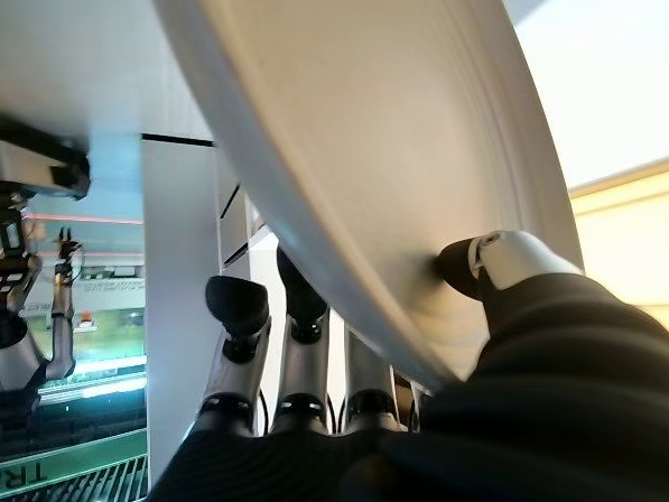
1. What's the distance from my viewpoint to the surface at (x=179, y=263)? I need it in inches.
61 inches
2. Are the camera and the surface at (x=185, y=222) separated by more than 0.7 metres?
Yes
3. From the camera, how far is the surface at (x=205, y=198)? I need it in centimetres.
162 centimetres
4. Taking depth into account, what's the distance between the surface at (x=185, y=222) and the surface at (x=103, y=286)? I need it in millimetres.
2317 millimetres
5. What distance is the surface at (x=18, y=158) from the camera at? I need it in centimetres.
134 centimetres
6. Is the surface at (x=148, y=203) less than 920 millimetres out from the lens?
No
